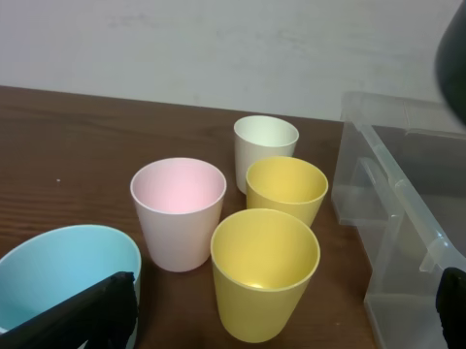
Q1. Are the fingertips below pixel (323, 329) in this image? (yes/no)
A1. no

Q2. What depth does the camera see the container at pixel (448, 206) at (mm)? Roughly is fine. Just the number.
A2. 434

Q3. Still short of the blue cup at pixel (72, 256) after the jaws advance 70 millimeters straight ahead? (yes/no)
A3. yes

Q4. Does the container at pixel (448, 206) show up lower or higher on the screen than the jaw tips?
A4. higher

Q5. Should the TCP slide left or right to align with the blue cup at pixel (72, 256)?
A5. left

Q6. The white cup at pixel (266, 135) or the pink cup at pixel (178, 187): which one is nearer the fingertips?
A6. pink cup

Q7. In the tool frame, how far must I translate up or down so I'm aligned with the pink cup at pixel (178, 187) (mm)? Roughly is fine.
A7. down: 68

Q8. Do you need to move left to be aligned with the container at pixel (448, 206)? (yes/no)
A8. no

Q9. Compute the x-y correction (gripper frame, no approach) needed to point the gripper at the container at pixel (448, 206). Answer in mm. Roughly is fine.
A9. right: 231; down: 158

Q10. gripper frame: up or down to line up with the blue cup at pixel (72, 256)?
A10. down

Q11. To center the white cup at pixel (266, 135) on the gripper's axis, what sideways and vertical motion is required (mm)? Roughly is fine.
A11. left: 18; down: 55

